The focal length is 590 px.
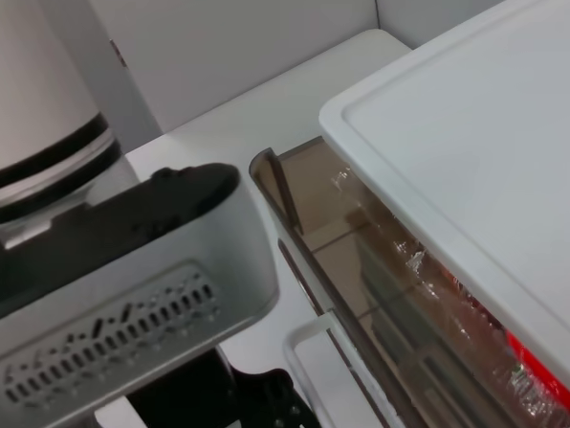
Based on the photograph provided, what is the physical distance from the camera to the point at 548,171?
0.317 meters

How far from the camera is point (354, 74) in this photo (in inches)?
33.67

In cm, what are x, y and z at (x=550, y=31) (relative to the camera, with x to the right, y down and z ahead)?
(16.8, -11.6, 38.0)

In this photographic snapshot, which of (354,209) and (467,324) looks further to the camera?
(354,209)

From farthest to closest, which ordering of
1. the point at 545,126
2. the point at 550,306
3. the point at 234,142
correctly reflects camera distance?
the point at 234,142
the point at 545,126
the point at 550,306

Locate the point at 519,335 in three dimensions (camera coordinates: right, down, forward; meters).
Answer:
(0.101, 0.052, 0.261)

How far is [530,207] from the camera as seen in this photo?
30.3cm

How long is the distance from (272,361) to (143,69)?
0.445m

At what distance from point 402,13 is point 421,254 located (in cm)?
62.2

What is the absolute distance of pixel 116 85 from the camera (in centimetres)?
84.7

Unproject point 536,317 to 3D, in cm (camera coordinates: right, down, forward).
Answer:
(10.7, 4.4, 25.8)

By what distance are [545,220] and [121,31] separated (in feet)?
2.031

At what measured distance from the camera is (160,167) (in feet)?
2.718

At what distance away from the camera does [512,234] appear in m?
0.293

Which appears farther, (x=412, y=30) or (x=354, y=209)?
(x=412, y=30)

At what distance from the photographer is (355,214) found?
1.307ft

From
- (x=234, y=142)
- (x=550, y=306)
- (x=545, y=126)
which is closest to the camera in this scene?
(x=550, y=306)

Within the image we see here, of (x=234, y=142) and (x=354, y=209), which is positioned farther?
(x=234, y=142)

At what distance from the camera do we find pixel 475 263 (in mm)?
283

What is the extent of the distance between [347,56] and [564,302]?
682mm

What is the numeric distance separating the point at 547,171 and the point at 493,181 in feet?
0.092

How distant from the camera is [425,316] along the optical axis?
0.337 m

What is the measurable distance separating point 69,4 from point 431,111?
57.1cm
